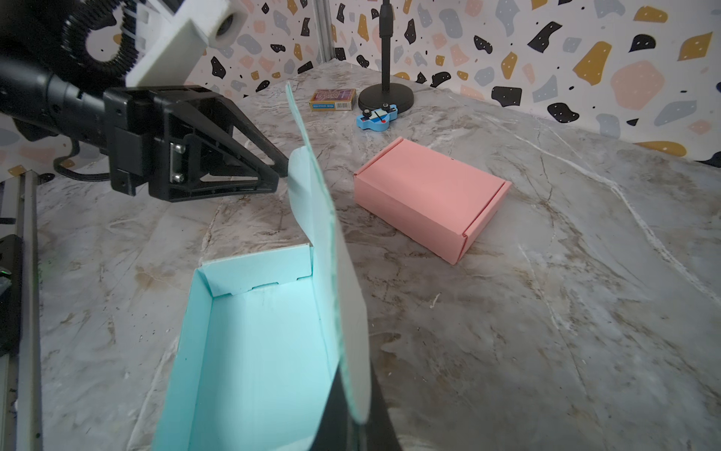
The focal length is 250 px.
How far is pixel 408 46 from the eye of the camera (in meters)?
0.596

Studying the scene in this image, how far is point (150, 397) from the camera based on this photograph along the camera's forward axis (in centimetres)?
21.5

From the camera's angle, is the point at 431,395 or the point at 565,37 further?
the point at 565,37

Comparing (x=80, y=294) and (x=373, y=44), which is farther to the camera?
(x=373, y=44)

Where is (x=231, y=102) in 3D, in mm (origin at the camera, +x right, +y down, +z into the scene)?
(-109, -100, 223)

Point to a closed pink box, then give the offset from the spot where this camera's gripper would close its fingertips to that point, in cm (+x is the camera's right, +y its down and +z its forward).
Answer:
(429, 194), offset (8.4, -8.0, 18.8)

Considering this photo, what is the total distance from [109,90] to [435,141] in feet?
1.304

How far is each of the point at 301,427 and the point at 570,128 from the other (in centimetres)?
53.8

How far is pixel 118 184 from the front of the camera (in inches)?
6.80

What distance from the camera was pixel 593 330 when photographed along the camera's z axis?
0.713ft

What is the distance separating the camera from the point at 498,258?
271 mm

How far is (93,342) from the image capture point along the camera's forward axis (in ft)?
0.824

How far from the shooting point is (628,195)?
31.2 cm

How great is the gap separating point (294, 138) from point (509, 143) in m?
0.367

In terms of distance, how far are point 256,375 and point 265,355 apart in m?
0.015

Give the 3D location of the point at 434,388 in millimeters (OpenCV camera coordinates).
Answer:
(64, 123, 201)

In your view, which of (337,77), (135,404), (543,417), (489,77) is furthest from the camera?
(337,77)

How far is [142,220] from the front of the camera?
1.190ft
